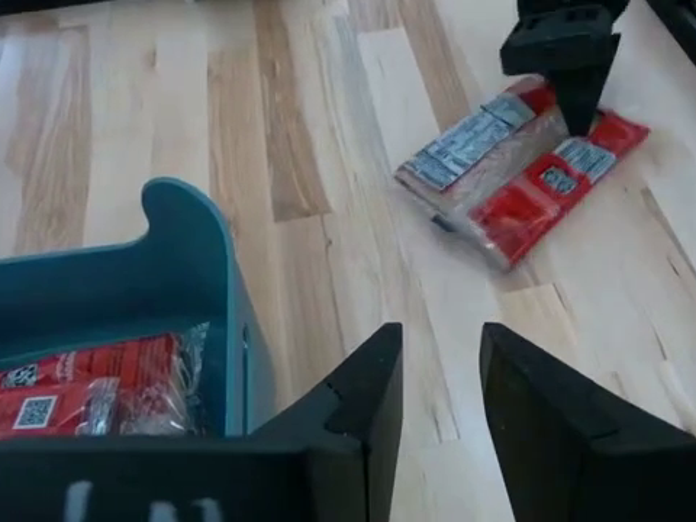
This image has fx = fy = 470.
**Question:** How far does the camera sit from the spot at pixel <241, 54>?
[A] 0.42 metres
[B] 0.25 metres
**Answer:** [A] 0.42 metres

**Question:** How far does the camera sit from the spot at pixel <57, 74>?
[A] 1.94 metres
[B] 0.20 metres
[C] 0.43 metres
[D] 0.92 metres
**Answer:** [C] 0.43 metres

**Question:** How far does the camera sit from the spot at pixel <338, 132>?
[A] 0.37 metres
[B] 0.26 metres
**Answer:** [A] 0.37 metres

**Question:** How far does the camera sit from the spot at pixel <118, 311>?
[A] 0.17 metres
[B] 0.27 metres
**Answer:** [B] 0.27 metres

**Question:** How far does the camera sit from the spot at pixel <303, 177>?
[A] 0.35 metres
[B] 0.04 metres
[C] 0.08 metres
[D] 0.17 metres
**Answer:** [A] 0.35 metres

**Question:** How far does the camera sit from the spot at pixel <486, 237>?
[A] 0.06 metres
[B] 0.30 metres
[C] 0.14 metres
**Answer:** [B] 0.30 metres

**Question:** How far back from the lens is the spot at pixel <672, 229>?
[A] 0.14 metres
[B] 1.28 metres
[C] 0.30 metres
[D] 0.61 metres
**Answer:** [C] 0.30 metres

**Question:** What's the as-the-crow-flies distance from the spot at pixel <118, 311> to the spot at pixel <486, 237>?
[A] 0.11 metres
[B] 0.22 metres
**Answer:** [B] 0.22 metres

